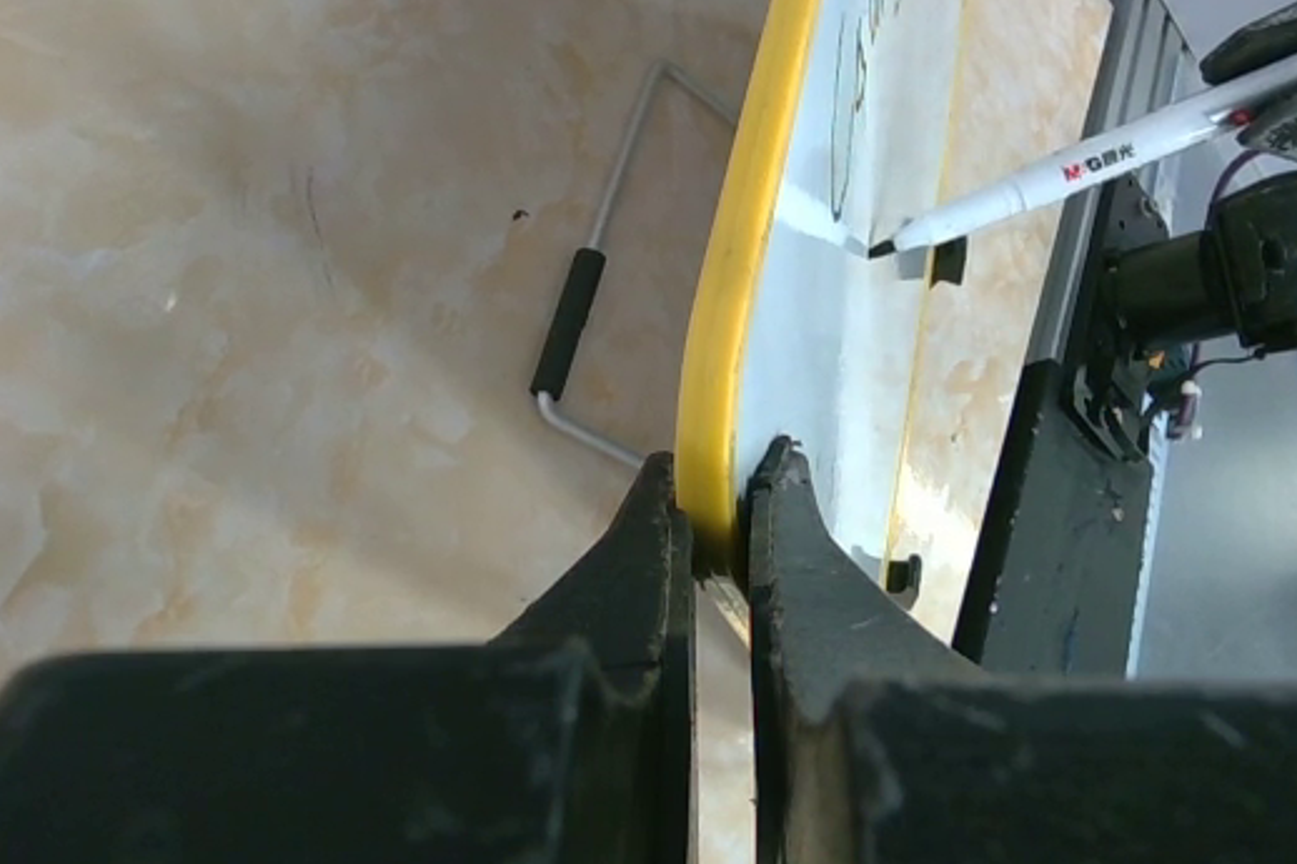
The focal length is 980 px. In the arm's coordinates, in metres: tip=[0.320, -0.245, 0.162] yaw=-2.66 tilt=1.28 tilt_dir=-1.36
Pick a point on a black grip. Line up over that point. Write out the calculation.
Black grip: at (589, 261)
Going straight down, the gripper lands at: (369, 553)
Gap right in the picture ≈ 0.062 m
Gap up in the picture ≈ 0.099 m
Picture right, in the arm's axes = (cos(yaw), sin(yaw)) = (cos(-2.66), sin(-2.66)) = (-0.886, -0.463)
Picture up, in the arm's axes = (-sin(yaw), cos(yaw)) = (0.463, -0.886)
Move = gap right · picture right + gap up · picture up = 0.062 · (-0.886, -0.463) + 0.099 · (0.463, -0.886) = (-0.009, -0.116) m
Target = tip + move = (0.320, -0.245) + (-0.009, -0.116) = (0.311, -0.361) m
Length of the move = √((-0.009)² + (-0.116)²) = 0.116 m
Lined up before moving (within 0.02 m)? 0.116 ≥ 0.02, so no
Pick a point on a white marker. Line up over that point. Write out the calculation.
White marker: at (1195, 118)
Going straight down, the gripper lands at: (369, 553)
Gap right in the picture ≈ 0.098 m
Gap up in the picture ≈ 0.082 m
Picture right, in the arm's axes = (cos(yaw), sin(yaw)) = (cos(-2.66), sin(-2.66)) = (-0.886, -0.463)
Picture up, in the arm's axes = (-sin(yaw), cos(yaw)) = (0.463, -0.886)
Move = gap right · picture right + gap up · picture up = 0.098 · (-0.886, -0.463) + 0.082 · (0.463, -0.886) = (-0.049, -0.118) m
Target = tip + move = (0.320, -0.245) + (-0.049, -0.118) = (0.271, -0.363) m
Length of the move = √((-0.049)² + (-0.118)²) = 0.128 m
Lined up before moving (within 0.02 m)? 0.128 ≥ 0.02, so no
